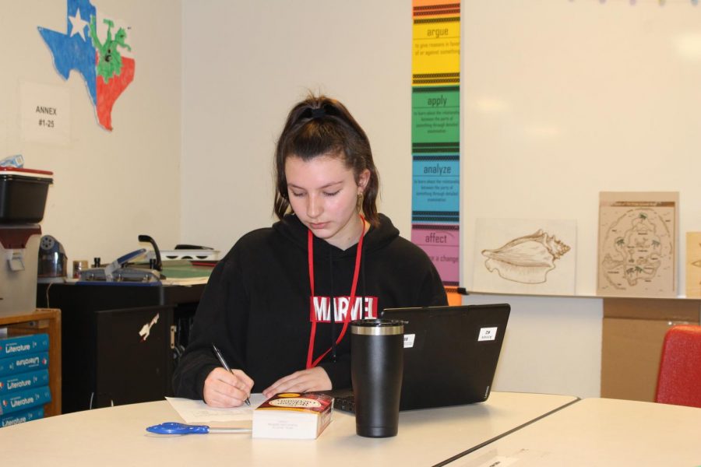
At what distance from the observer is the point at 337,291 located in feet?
6.03

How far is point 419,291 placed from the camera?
6.21ft

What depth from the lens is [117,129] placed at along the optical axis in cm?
344

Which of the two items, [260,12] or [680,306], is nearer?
[680,306]

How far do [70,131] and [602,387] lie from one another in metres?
2.37

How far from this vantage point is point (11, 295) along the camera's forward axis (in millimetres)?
2547

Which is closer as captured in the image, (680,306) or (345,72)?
(680,306)

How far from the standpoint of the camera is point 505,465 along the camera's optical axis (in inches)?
44.4

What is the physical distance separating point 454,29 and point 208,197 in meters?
1.43

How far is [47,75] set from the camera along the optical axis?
3037 millimetres

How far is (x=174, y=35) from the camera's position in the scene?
3.83 metres

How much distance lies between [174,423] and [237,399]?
0.16m

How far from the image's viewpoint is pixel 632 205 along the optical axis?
305 centimetres

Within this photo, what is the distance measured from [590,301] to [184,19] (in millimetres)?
2347

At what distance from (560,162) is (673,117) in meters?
0.45

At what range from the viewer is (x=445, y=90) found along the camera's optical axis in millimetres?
3352

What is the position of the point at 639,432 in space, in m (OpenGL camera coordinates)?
(0.49, -0.34, -1.34)

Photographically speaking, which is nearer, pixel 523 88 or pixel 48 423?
pixel 48 423

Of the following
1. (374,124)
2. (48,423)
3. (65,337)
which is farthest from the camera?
(374,124)

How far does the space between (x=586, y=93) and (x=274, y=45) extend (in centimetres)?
147

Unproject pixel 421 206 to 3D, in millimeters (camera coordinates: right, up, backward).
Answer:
(310, 117, -3414)

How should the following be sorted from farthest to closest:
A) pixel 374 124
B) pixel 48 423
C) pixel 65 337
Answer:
pixel 374 124 → pixel 65 337 → pixel 48 423

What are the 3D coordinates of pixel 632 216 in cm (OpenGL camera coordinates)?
(110, 7, -305)
